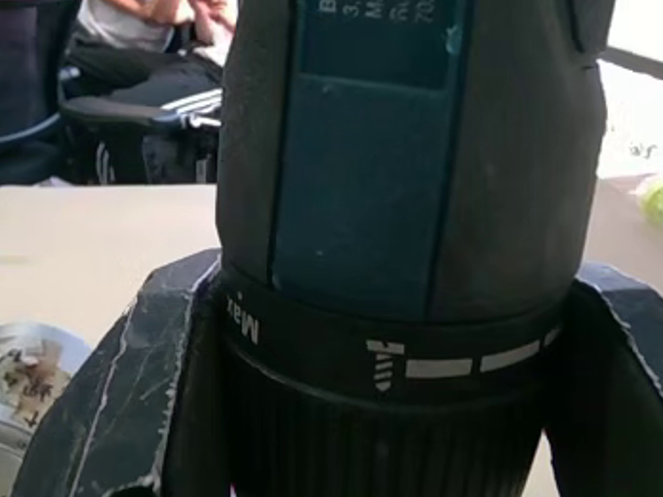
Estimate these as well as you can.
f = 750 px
distance camera to the spot at pixel (576,336): 0.080 m
depth of the spot at pixel (494,134): 0.063 m
sensor-to-spot at pixel (269,98) distance: 0.065 m
the spot at pixel (494,134) distance from the spot at pixel (281,370): 0.030 m
the spot at pixel (572,174) distance from lens: 0.067 m
